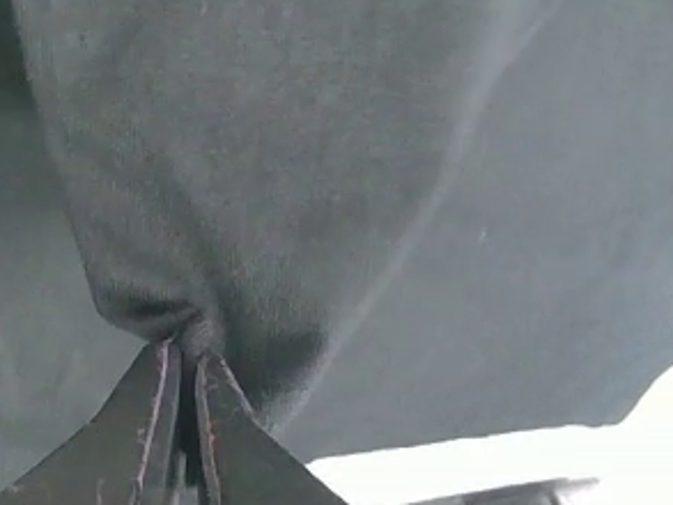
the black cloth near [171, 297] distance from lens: 16.1cm
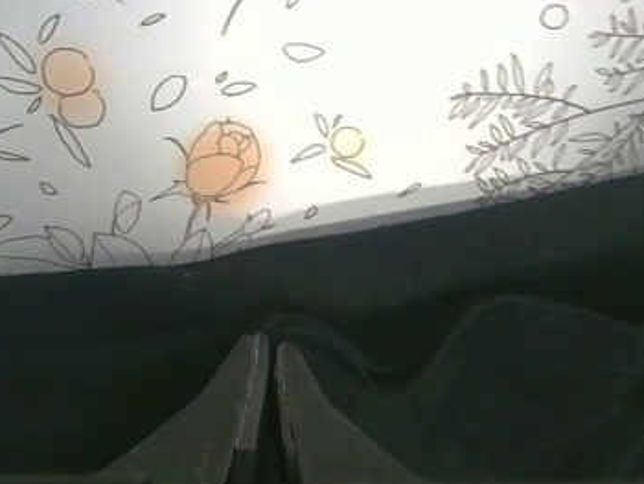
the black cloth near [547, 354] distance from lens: 18.1cm
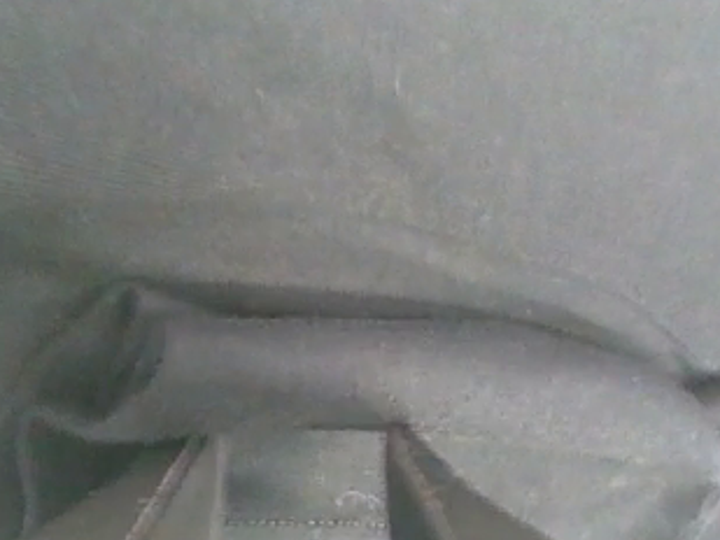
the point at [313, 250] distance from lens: 15.8cm
